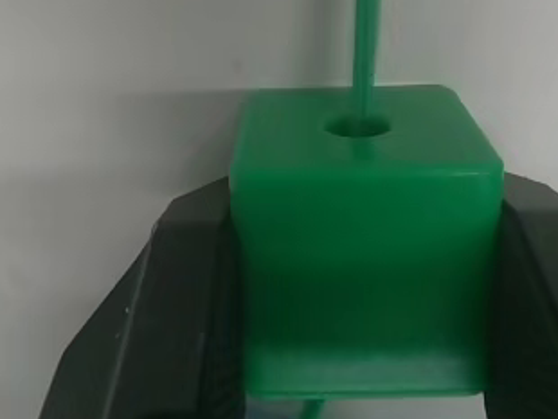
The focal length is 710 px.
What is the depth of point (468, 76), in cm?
9.2
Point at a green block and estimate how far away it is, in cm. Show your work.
Location: (366, 234)
Edges: (239, 245), (493, 239)
Size in the image = √((493 − 239)² + (245 − 239)²) = 254 px
Actual size ≈ 2.7 cm
Distance = focal length × actual size ÷ size in the image = 710 × 2.7 ÷ 254 = 7.5 cm
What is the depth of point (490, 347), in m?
0.08
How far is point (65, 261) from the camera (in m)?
0.10
